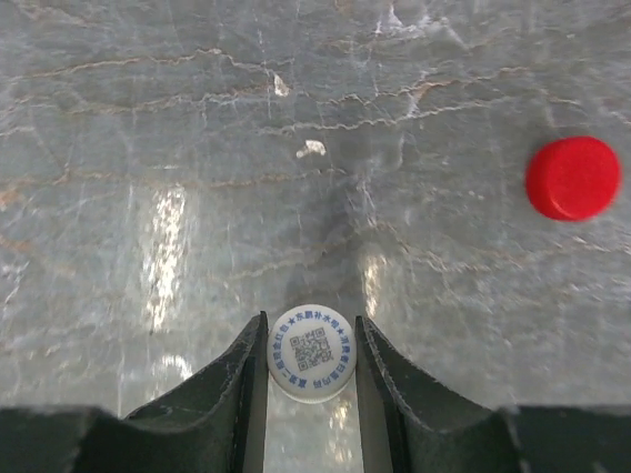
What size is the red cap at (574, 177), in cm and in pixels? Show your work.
Real size ≈ 3.1 cm
Edge pixels: (574, 137), (574, 221)
Size in the image = 221 − 137 = 84 px
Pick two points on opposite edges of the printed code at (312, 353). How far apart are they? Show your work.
Real size ≈ 1.0 cm
Edge pixels: (305, 332), (317, 366)
Size in the image = √((317 − 305)² + (366 − 332)²) = 36 px
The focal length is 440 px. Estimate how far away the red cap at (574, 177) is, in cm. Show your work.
Distance = focal length × real size / size in the image = 440 × 3.1 / 84 = 16.2 cm
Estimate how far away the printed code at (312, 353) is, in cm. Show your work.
Distance = focal length × real size / size in the image = 440 × 1.0 / 36 = 12.2 cm
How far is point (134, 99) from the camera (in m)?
0.162
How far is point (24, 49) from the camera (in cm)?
15.8
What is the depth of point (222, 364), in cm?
9.8
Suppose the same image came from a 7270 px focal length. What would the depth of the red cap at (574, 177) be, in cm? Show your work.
Distance = focal length × real size / size in the image = 7270 × 3.1 / 84 = 268.3 cm
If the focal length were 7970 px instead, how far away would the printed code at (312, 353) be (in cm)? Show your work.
Distance = focal length × real size / size in the image = 7970 × 1.0 / 36 = 221.4 cm
